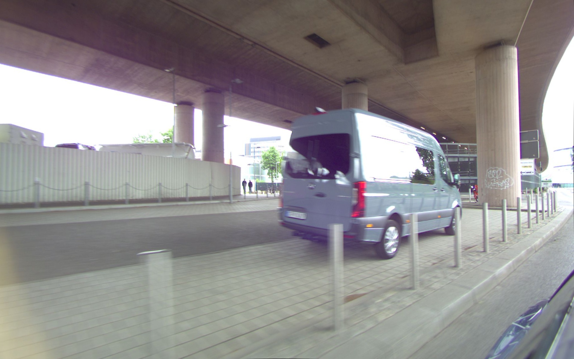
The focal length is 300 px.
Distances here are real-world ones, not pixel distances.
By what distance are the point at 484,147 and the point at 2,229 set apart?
68.0ft

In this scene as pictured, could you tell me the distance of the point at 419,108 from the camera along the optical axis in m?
31.4

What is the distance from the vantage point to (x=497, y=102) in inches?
638

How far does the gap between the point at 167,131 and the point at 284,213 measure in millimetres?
48784

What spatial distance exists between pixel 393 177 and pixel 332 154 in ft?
5.88

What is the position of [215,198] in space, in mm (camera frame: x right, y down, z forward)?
(-4383, 1381, 19189)

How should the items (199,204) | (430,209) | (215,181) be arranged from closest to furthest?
(430,209)
(199,204)
(215,181)

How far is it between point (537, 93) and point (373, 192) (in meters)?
41.1

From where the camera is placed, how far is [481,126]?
17.1 meters

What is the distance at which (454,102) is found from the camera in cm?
2877

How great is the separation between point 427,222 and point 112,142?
75.9 feet

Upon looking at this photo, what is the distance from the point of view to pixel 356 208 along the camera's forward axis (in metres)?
4.85

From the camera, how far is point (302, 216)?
18.0ft

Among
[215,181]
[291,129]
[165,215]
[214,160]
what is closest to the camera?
[291,129]

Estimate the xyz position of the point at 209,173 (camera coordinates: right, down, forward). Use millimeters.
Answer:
(-5457, -213, 22025)

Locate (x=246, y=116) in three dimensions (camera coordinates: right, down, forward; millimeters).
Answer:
(-4246, -6652, 34590)

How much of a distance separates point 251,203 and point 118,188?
291 inches

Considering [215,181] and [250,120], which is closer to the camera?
[215,181]

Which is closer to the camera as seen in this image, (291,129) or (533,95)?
(291,129)

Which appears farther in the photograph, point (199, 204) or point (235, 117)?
point (235, 117)

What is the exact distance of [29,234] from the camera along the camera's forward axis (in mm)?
6654

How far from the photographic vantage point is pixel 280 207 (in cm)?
604

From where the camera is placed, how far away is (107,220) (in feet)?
29.6
